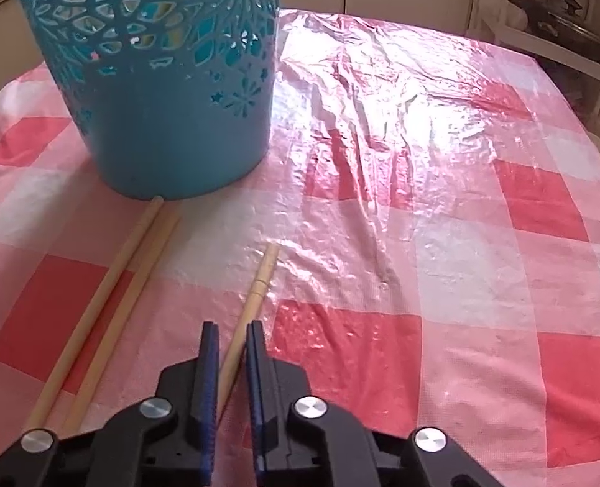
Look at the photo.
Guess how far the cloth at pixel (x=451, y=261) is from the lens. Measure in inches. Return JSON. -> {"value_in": 6.2}
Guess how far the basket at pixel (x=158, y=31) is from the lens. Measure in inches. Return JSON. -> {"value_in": 4.2}
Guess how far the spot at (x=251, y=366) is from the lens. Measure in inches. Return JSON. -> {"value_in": 3.9}
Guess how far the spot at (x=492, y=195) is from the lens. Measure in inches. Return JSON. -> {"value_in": 7.3}
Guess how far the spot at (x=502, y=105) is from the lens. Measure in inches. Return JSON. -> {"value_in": 9.9}
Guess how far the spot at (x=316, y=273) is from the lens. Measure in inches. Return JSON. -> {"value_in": 6.0}
